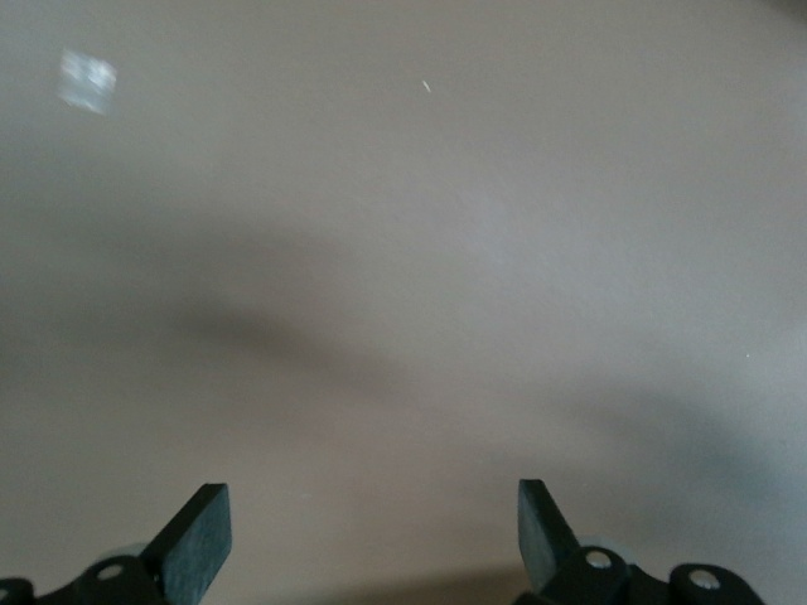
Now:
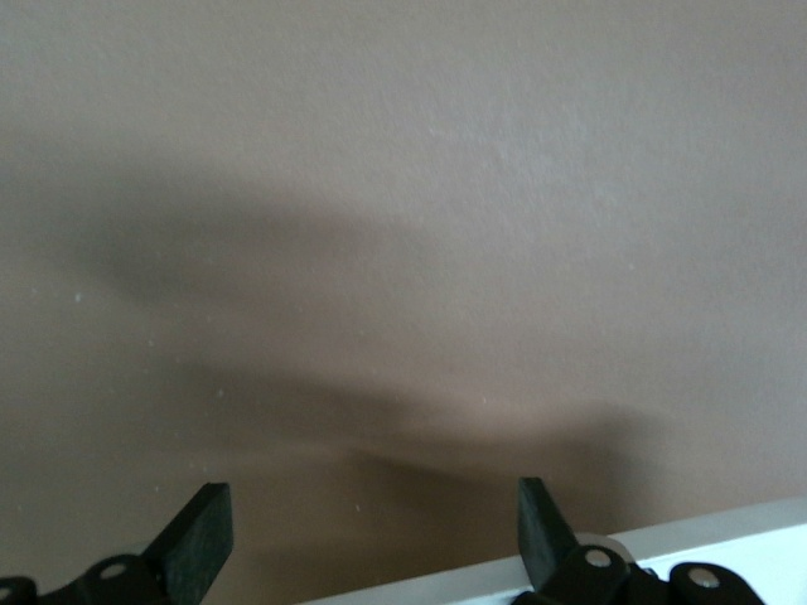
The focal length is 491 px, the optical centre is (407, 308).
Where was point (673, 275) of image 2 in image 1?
[604, 487]
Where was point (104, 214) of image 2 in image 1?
[324, 456]
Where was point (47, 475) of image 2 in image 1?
[271, 583]
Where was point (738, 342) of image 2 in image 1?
[639, 521]
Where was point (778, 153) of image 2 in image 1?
[656, 430]
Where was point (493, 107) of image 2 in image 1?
[516, 411]
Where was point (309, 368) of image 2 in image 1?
[415, 531]
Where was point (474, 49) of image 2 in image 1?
[509, 386]
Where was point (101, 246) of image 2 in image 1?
[321, 470]
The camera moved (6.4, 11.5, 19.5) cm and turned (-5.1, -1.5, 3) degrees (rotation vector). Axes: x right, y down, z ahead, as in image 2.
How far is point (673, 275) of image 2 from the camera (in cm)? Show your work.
Same point in image 1: (604, 487)
Lens distortion: small
Corrected for the turn = (604, 487) rotated by (5.1, 1.5, -3) degrees = (621, 430)
Shift in y = 430 - 275 = 155 px
Pixels from centre = 430 - 308 = 122 px
Depth = (focal length * move down - pixels from centre * move ahead) / shift = (491 * 11.5 - 122 * 19.5) / 155 = (5646.5 - 2379) / 155 = 3267.5 / 155 = 21.1 cm
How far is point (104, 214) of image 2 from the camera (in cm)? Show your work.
Same point in image 1: (324, 456)
Lens distortion: small
Corrected for the turn = (324, 456) rotated by (5.1, 1.5, -3) degrees = (345, 413)
Shift in x = 345 - 104 = 241 px
Pixels from centre = 345 - 407 = -62 px
Depth = (focal length * move right - pixels from centre * move ahead) / shift = (491 * 6.4 - (-62) * 19.5) / 241 = (3142.4 - (-1209)) / 241 = 4351.4 / 241 = 18.1 cm
